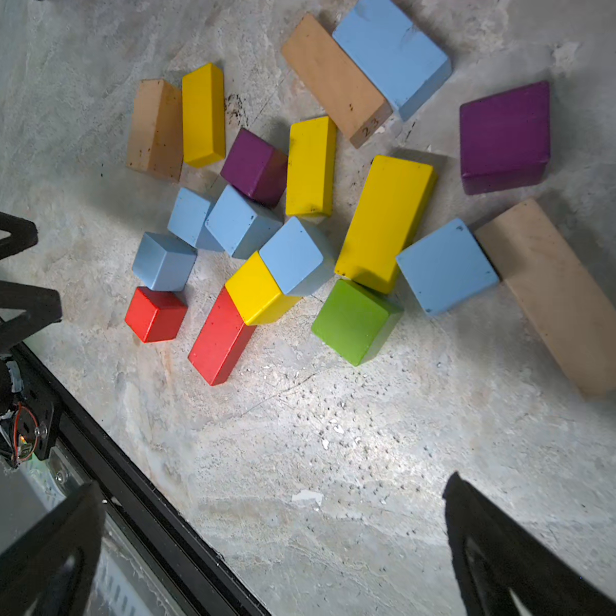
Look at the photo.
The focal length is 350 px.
1. For a two-finger grasp, how wide is the wooden brick at [152, 142]? Tell me briefly.
Approximately 3.7 centimeters.
2. Any idea how far the wooden block at [591, 341] is from the blue block at [399, 58]? Tell me briefly.
Roughly 14.4 centimeters in a straight line.
3. the wooden brick at [152, 142] vs the blue block at [399, 58], which is further away
Tell me briefly.
The wooden brick is the more distant one.
